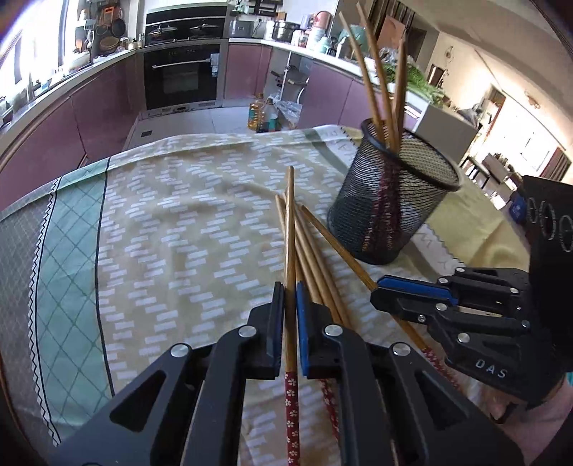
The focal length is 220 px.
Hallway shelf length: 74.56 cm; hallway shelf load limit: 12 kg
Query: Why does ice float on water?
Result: Ice floats because it is less dense than liquid water.
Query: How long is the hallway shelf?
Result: 74.56 cm
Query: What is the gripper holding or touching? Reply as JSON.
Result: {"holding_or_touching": "wooden stick"}
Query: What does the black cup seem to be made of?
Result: Metal mesh
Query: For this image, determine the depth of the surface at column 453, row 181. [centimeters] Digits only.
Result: 13.0
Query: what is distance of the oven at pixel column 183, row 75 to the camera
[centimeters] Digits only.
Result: 154.0
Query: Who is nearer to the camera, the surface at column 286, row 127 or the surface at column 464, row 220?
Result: surface at column 464, row 220
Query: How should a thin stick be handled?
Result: Grip gently to avoid snapping it
